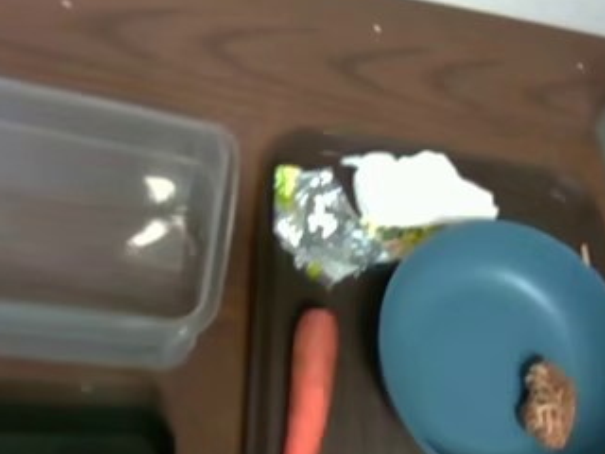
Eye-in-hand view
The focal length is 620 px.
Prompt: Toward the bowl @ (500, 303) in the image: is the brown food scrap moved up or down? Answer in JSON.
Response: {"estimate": "up"}

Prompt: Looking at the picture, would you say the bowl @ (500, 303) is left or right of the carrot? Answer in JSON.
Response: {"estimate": "right"}

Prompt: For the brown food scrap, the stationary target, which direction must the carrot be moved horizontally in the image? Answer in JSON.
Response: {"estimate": "right"}

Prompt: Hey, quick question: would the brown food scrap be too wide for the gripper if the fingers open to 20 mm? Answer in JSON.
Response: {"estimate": true}

